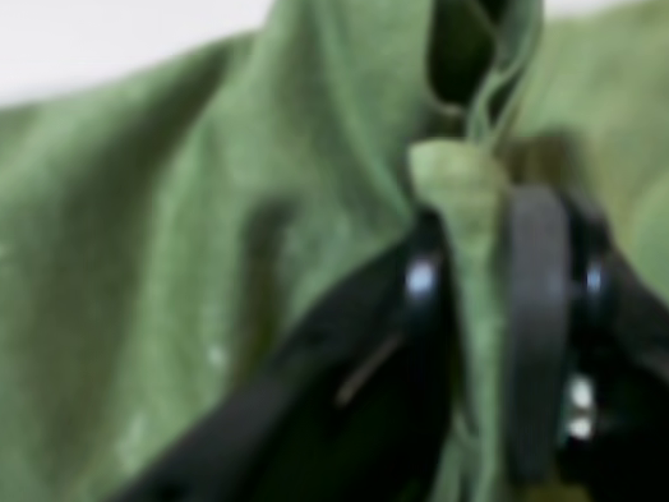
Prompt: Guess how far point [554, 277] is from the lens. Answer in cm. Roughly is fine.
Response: roughly 9 cm

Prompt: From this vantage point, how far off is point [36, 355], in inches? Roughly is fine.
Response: roughly 6 in

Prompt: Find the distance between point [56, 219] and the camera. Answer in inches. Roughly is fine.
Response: roughly 6 in

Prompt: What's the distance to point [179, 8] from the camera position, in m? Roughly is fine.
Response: roughly 0.17 m

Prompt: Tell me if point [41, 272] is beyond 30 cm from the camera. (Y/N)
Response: N

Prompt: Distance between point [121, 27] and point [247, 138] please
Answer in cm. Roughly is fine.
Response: roughly 5 cm

